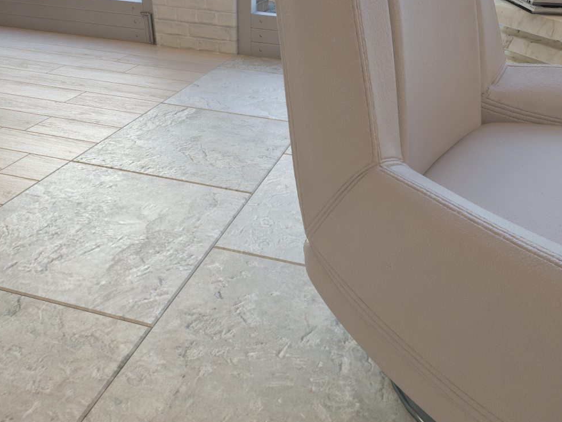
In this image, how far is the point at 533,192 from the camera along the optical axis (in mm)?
819

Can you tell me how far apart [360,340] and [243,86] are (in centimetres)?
222

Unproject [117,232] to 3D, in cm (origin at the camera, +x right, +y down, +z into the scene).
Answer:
(-48, 6, 146)

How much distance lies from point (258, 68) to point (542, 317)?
2.74 m

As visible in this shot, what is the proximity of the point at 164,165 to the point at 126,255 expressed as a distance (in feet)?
1.90

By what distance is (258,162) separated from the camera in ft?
6.31

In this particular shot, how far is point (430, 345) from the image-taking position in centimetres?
59

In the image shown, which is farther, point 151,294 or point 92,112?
point 92,112

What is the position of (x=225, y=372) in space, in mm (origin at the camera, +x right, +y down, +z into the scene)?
(-117, 334, 998)

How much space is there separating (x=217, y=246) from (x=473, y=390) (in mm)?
960

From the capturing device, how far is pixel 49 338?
3.49 feet

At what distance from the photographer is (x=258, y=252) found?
1399 millimetres

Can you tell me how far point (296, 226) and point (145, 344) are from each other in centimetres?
63

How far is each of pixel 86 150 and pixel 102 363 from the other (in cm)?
115

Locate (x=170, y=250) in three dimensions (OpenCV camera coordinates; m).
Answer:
(-0.31, 0.11, 1.39)

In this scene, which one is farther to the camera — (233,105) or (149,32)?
(149,32)

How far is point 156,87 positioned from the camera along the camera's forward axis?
266cm

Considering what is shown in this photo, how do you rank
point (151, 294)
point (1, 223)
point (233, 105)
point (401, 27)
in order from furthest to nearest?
1. point (233, 105)
2. point (1, 223)
3. point (151, 294)
4. point (401, 27)

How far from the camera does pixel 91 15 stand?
11.4 feet

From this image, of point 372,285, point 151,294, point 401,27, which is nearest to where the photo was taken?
point 372,285

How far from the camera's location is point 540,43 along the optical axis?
6.17 feet

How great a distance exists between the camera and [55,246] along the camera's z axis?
1382 millimetres

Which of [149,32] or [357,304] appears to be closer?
[357,304]
